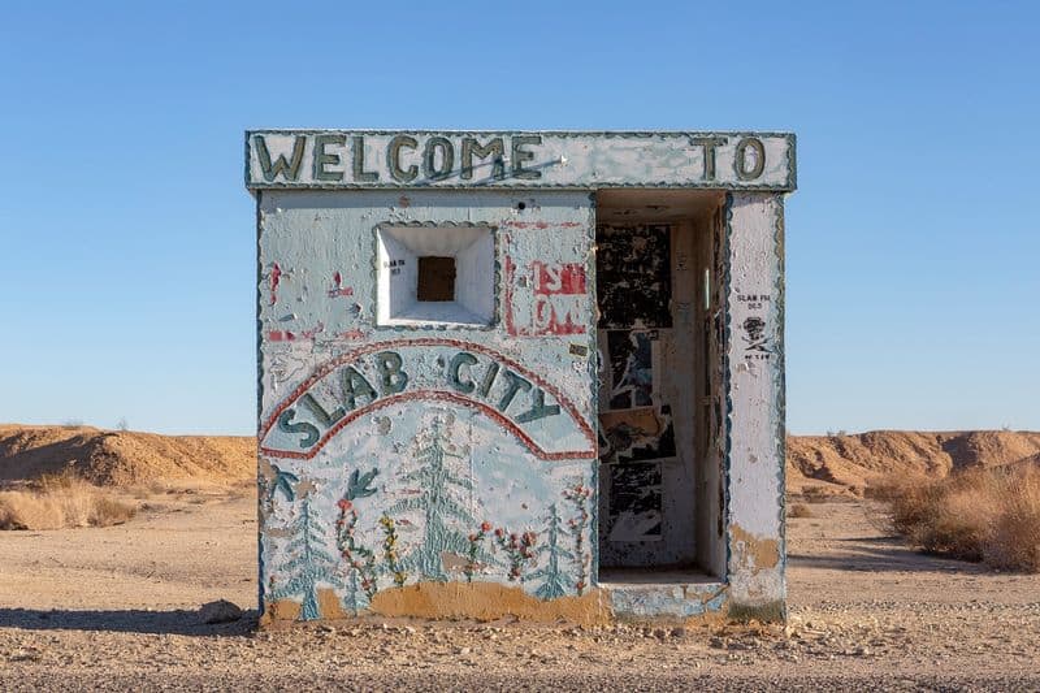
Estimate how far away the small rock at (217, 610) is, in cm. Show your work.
Edge pixels: (198, 617), (243, 610)
Real size: about 39.9 cm
Size in the image = sqrt((243 - 198)^2 + (617 - 610)^2) = 46 px
Focal length: about 1280 px
Depth = focal length * real size / size in the image = 1280 * 39.9 / 46 = 1110.3 cm
